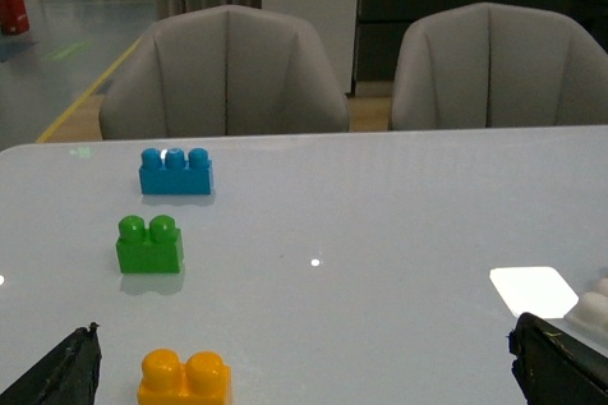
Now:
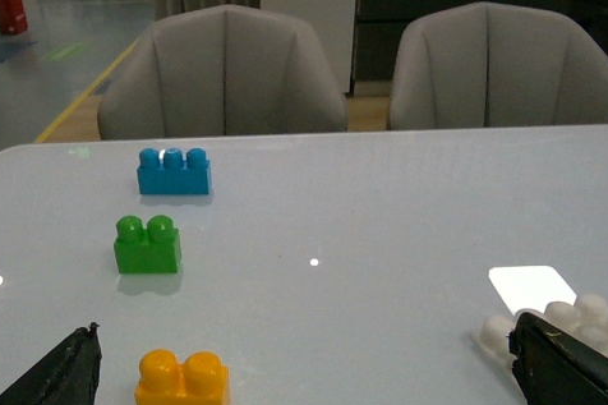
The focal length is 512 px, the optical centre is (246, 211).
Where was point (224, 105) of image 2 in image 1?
[225, 105]
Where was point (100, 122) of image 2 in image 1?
[101, 122]
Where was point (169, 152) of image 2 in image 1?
[171, 152]
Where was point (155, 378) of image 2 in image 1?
[157, 378]
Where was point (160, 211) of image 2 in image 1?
[162, 211]
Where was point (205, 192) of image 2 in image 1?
[206, 192]
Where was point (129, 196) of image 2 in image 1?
[131, 195]
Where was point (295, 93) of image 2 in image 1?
[297, 94]
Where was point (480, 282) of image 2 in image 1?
[482, 283]
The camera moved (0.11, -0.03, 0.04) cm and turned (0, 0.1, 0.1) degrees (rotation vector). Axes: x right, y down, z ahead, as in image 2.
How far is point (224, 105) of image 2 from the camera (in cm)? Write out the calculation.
Same point in image 1: (225, 105)
Lens distortion: small
Corrected for the turn = (225, 105) rotated by (0, -0.1, -0.1) degrees = (224, 105)
Disparity in x = 224 − 224 = 0 px, too small to triangulate
Depth ≈ 103.9 cm
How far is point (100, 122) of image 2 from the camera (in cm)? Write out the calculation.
Same point in image 1: (101, 122)
Lens distortion: small
Corrected for the turn = (101, 122) rotated by (0, -0.1, -0.1) degrees = (100, 122)
Disparity in x = 100 − 100 = 0 px, too small to triangulate
Depth ≈ 104.1 cm
